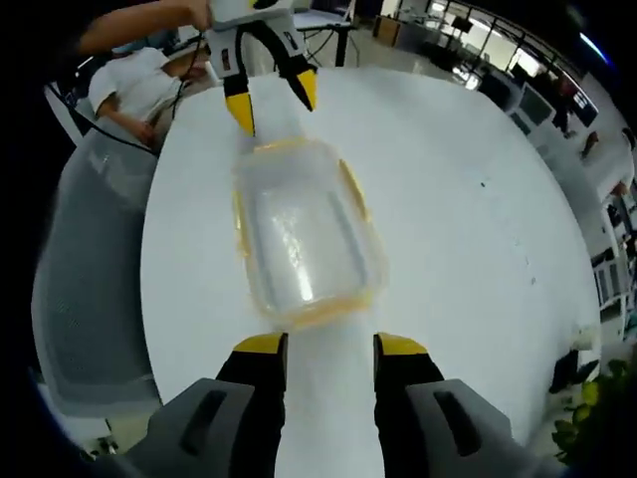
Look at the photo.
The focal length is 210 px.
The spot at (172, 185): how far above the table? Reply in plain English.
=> Its height is 0.0 centimetres.
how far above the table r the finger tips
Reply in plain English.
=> The drop is 8.4 centimetres.
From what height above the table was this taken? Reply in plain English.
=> It's 22.2 centimetres up.
